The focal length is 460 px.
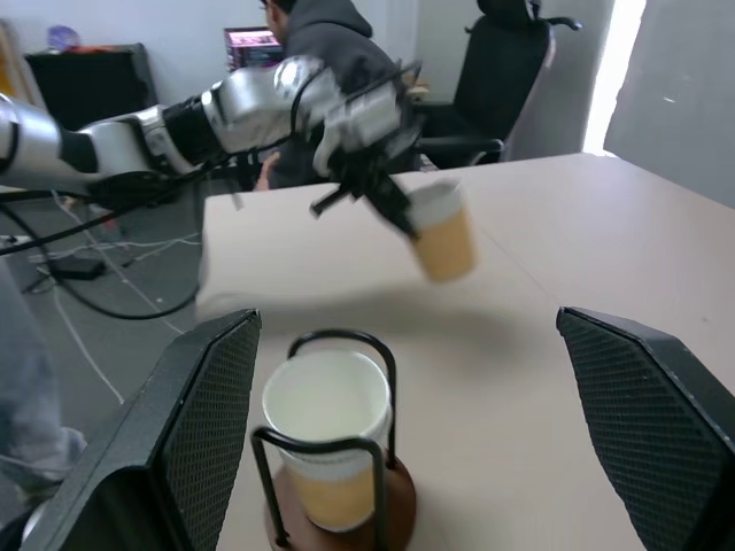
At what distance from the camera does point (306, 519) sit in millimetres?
295

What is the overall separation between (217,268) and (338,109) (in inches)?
10.93

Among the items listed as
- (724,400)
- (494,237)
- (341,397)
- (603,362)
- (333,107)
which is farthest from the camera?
(494,237)

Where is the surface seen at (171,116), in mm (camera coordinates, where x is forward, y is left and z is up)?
(415, 175, 146)

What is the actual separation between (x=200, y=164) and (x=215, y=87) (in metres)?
0.073

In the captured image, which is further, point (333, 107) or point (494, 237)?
point (494, 237)

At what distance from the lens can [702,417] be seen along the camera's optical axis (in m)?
0.063

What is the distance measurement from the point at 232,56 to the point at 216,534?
170.6 cm

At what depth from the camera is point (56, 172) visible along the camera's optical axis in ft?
1.247

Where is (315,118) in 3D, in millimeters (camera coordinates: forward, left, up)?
(397, 41, 137)

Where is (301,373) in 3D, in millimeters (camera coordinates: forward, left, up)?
(266, 35, -58)

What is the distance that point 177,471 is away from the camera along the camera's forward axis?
61 mm

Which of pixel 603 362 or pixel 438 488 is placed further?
pixel 438 488

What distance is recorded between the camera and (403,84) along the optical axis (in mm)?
392

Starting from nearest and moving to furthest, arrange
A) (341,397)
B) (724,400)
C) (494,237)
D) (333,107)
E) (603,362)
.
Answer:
(724,400), (603,362), (341,397), (333,107), (494,237)

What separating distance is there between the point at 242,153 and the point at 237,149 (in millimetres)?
11

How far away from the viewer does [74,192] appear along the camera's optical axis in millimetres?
404

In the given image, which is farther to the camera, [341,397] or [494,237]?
[494,237]

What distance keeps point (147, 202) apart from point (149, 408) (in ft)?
1.402

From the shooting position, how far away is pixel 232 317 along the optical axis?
0.305 feet

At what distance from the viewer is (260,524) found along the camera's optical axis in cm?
29.6

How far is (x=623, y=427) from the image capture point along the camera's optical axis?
8.0 centimetres
